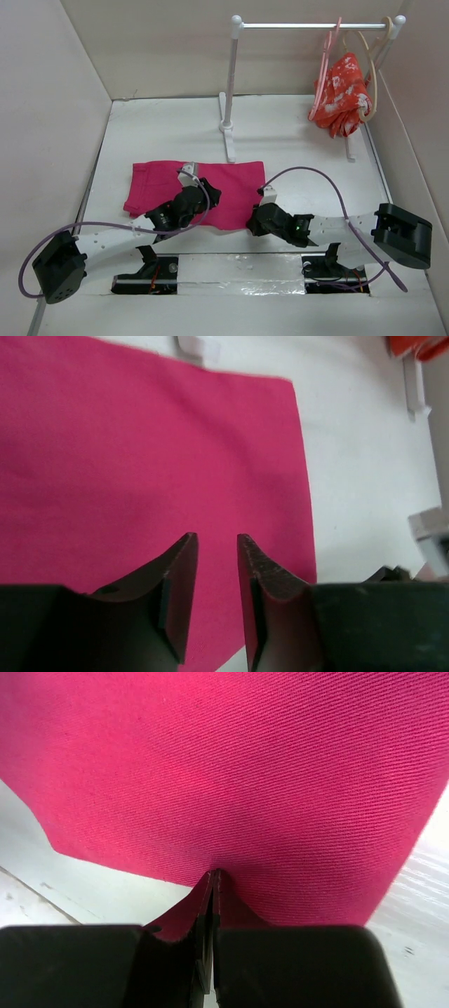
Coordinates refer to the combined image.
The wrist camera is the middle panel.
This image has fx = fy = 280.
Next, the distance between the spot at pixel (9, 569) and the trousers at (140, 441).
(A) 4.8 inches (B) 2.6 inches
A
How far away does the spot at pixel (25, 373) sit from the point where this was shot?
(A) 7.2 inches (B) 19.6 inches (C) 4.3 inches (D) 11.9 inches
A
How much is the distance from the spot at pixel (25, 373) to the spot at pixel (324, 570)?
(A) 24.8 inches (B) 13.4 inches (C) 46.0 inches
B
